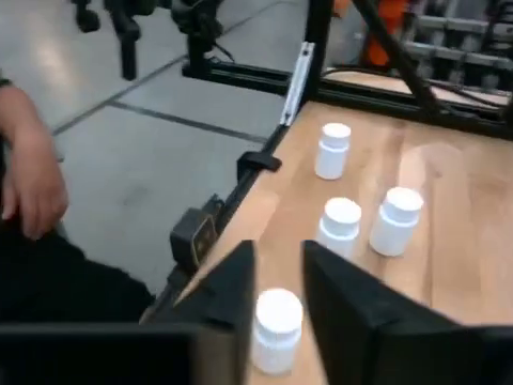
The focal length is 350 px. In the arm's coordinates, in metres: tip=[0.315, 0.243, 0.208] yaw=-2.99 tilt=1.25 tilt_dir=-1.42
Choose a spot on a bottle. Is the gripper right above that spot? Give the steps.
Bottle: at (397, 220)
Spot straight below the gripper: below the picture
Error right in the picture ≈ 0.143 m
Error up in the picture ≈ 0.180 m
Picture right, in the arm's axes = (cos(yaw), sin(yaw)) = (cos(-2.99), sin(-2.99)) = (-0.989, -0.151)
Picture up, in the arm's axes = (-sin(yaw), cos(yaw)) = (0.151, -0.989)
Move = error right × picture right + error up × picture up = 0.143 × (-0.989, -0.151) + 0.180 × (0.151, -0.989) = (-0.114, -0.200) m
New position = tip + move = (0.315, 0.243) + (-0.114, -0.200) = (0.201, 0.043) m
Distance to move = √((-0.114)² + (-0.200)²) = 0.230 m
Lined up (within 0.02 m)? 0.230 ≥ 0.02, so no
